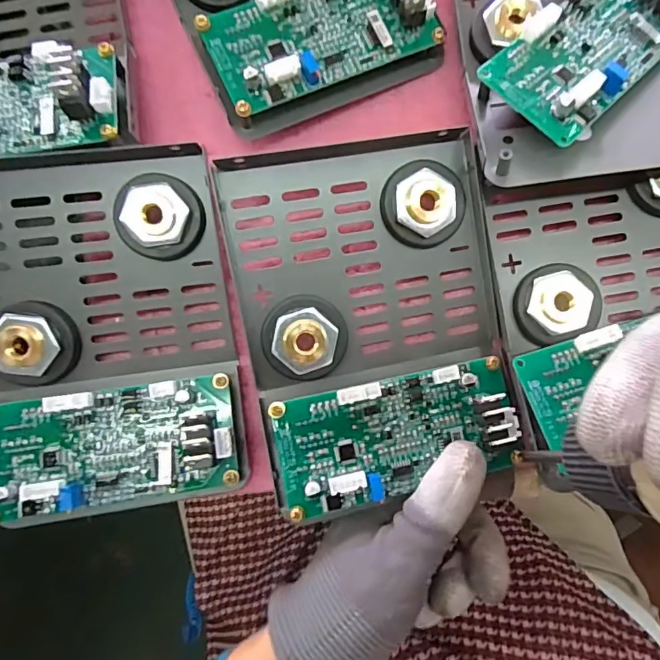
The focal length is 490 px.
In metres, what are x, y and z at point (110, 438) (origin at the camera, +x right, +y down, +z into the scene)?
(-0.096, 0.048, 0.233)

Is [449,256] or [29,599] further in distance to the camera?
[29,599]

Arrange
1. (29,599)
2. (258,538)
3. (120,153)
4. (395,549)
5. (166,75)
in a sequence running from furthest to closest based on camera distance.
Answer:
(29,599) → (258,538) → (166,75) → (120,153) → (395,549)

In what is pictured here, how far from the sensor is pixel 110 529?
1033 millimetres

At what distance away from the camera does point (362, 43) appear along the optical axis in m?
0.231

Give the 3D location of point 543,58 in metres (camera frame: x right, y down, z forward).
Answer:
(0.094, -0.119, 0.206)

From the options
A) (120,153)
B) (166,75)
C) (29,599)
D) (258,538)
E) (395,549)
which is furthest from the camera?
(29,599)

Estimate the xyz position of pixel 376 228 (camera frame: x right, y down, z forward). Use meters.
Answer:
(0.023, -0.047, 0.226)

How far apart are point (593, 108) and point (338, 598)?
0.748ft

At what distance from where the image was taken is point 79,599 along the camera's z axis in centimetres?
100.4

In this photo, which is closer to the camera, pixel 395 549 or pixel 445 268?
pixel 395 549

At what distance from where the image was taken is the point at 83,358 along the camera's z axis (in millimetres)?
247

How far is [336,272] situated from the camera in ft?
0.748

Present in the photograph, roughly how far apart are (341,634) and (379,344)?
12.2 cm

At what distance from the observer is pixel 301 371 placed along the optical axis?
0.223 metres

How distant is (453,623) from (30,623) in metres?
1.024

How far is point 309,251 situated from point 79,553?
102.9cm

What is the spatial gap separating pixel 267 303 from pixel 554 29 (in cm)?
17.6

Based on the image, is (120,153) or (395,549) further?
(120,153)

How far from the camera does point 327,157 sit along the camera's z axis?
8.77 inches

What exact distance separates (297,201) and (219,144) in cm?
6.4

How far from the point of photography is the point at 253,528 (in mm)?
410

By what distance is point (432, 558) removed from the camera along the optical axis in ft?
0.647
